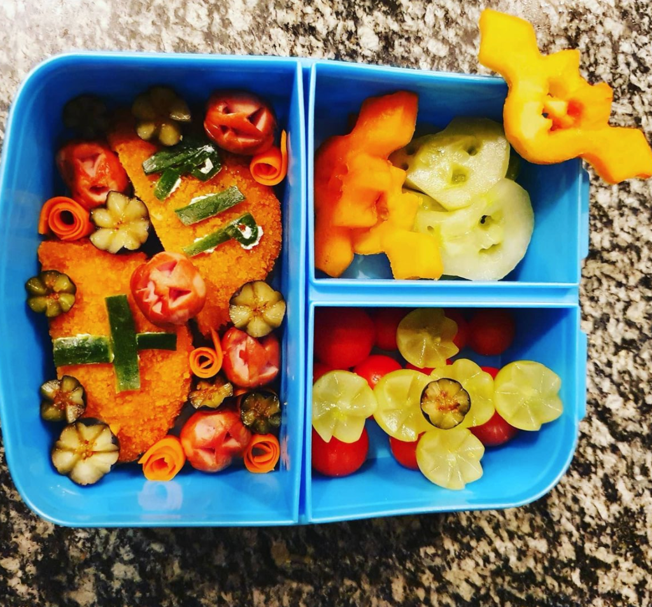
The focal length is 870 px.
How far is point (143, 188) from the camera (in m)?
0.282
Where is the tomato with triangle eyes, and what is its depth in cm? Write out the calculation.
Pixel: (168, 289)
Endpoints: (139, 266), (198, 313)
Apparent size = sqrt((198 - 139)^2 + (313 - 266)^2) = 75 px
Real size: about 2.4 cm
Depth = focal length * real size / apparent size = 870 * 2.4 / 75 = 27.8 cm
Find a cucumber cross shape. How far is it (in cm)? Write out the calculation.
Pixel: (113, 346)
Endpoints: (53, 352), (176, 336)
Apparent size = sqrt((176 - 53)^2 + (352 - 336)^2) = 124 px
Real size: about 3.9 cm
Depth = focal length * real size / apparent size = 870 * 3.9 / 124 = 27.4 cm
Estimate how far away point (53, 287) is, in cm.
27.4
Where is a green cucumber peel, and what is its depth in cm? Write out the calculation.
Pixel: (123, 342)
Endpoints: (116, 295), (130, 389)
Apparent size = sqrt((130 - 116)^2 + (389 - 295)^2) = 95 px
Real size: about 3.0 cm
Depth = focal length * real size / apparent size = 870 * 3.0 / 95 = 27.5 cm
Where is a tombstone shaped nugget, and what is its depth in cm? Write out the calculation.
Pixel: (120, 347)
Endpoints: (72, 243), (160, 438)
Apparent size = sqrt((160 - 72)^2 + (438 - 243)^2) = 214 px
Real size: about 6.9 cm
Depth = focal length * real size / apparent size = 870 * 6.9 / 214 = 28.1 cm
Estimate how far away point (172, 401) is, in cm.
28.5
